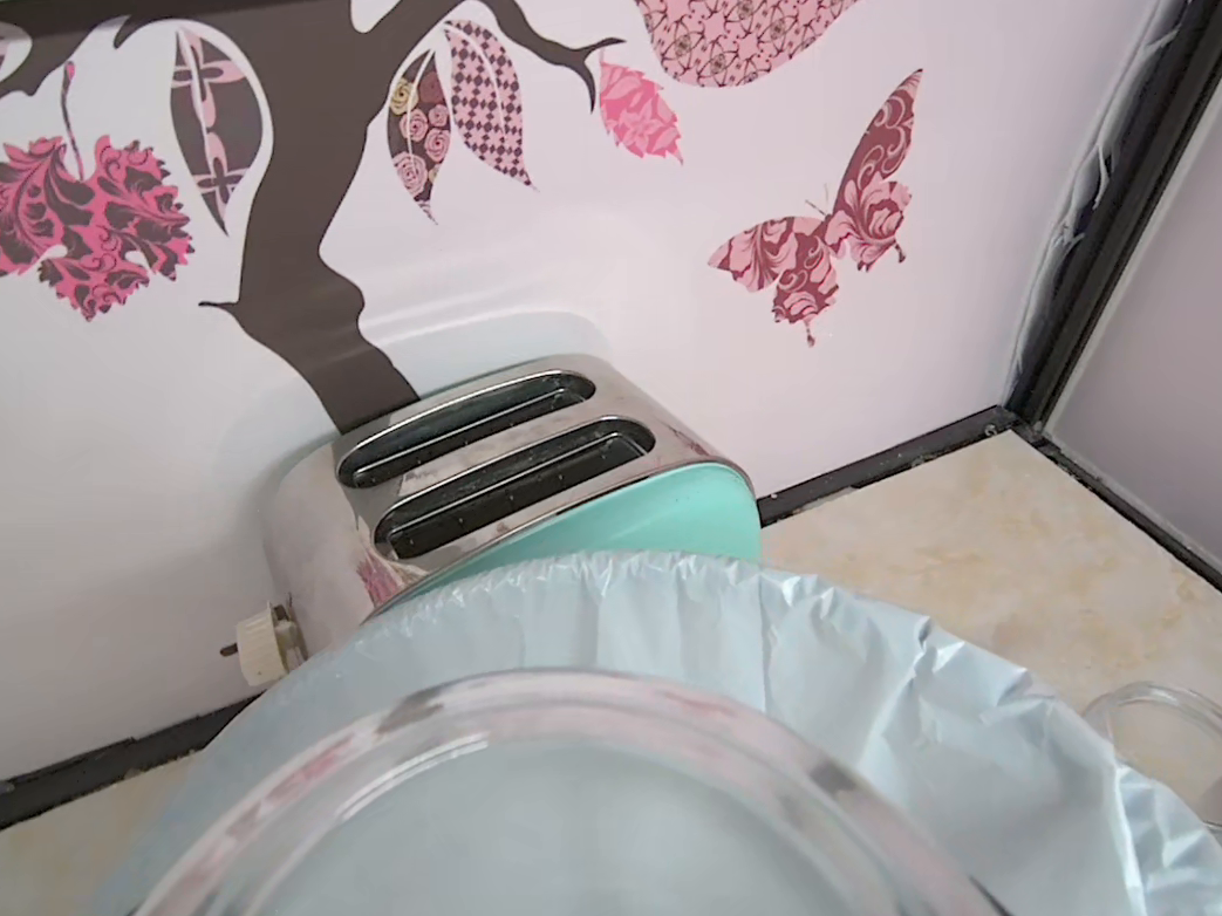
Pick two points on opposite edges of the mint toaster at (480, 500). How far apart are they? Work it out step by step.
Actual size ≈ 23.8 cm
Endpoints: (267, 554), (705, 445)
Size in the image = √((705 − 267)² + (554 − 445)²) = 451 px
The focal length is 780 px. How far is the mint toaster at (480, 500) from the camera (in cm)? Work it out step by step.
Depth = focal length × actual size / size in the image = 780 × 23.8 / 451 = 41.2 cm
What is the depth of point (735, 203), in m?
0.52
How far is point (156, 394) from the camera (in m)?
0.41
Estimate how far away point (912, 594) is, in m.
0.57
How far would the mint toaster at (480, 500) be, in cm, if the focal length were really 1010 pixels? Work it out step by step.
Depth = focal length × actual size / size in the image = 1010 × 23.8 / 451 = 53.3 cm
